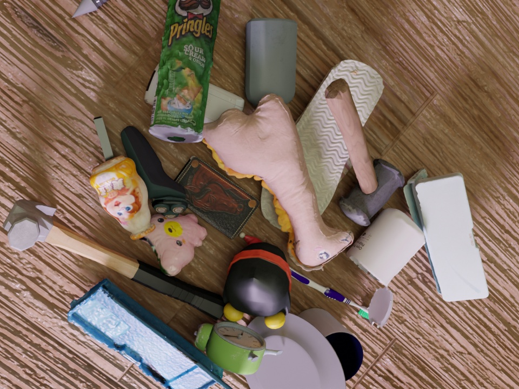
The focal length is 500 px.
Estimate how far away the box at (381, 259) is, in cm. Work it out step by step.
Endpoints: (415, 222), (368, 319)
Physical size ≈ 16.4 cm
Size in the image = √((415 - 368)² + (319 - 222)²) = 108 px
Distance = focal length × physical size / size in the image = 500 × 16.4 / 108 = 75.9 cm
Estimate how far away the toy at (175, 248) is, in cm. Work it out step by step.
Endpoints: (143, 239), (204, 239)
Physical size ≈ 8.7 cm
Size in the image = 204 - 143 = 61 px
Distance = focal length × physical size / size in the image = 500 × 8.7 / 61 = 71.3 cm
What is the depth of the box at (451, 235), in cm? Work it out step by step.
Endpoints: (425, 169), (454, 301)
Physical size ≈ 21.0 cm
Size in the image = √((454 - 425)² + (301 - 169)²) = 135 px
Distance = focal length × physical size / size in the image = 500 × 21.0 / 135 = 77.8 cm
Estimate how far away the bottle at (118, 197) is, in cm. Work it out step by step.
Endpoints: (106, 160), (144, 236)
Physical size ≈ 11.1 cm
Size in the image = √((144 - 106)² + (236 - 160)²) = 85 px
Distance = focal length × physical size / size in the image = 500 × 11.1 / 85 = 65.3 cm
